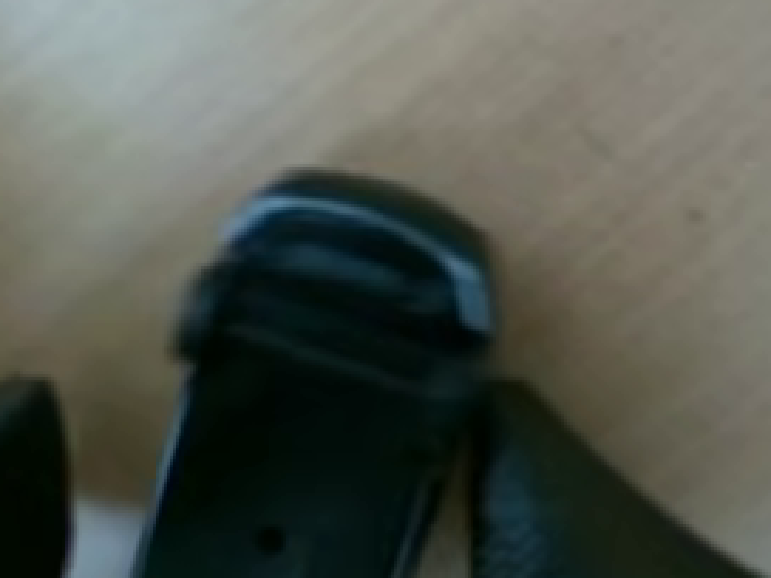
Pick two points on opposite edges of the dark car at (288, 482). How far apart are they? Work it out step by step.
Physical size ≈ 2.6 cm
Opposite edges: (172, 439), (423, 534)
Size in pixels = √((423 - 172)² + (534 - 439)²) = 268 px
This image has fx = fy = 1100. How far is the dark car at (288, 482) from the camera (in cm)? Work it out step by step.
Depth = focal length · physical size / size in pixels = 1100 · 2.6 / 268 = 10.7 cm
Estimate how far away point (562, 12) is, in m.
0.12
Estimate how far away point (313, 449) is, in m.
0.10
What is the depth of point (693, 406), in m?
0.12
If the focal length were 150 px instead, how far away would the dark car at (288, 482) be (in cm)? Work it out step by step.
Depth = focal length · physical size / size in pixels = 150 · 2.6 / 268 = 1.5 cm
